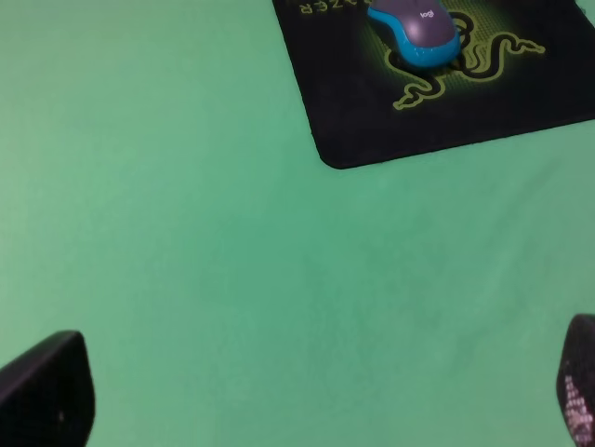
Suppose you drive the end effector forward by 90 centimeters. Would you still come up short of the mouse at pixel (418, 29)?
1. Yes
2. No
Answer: 2
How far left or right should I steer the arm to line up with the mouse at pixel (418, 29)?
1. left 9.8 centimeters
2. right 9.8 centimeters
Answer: 2
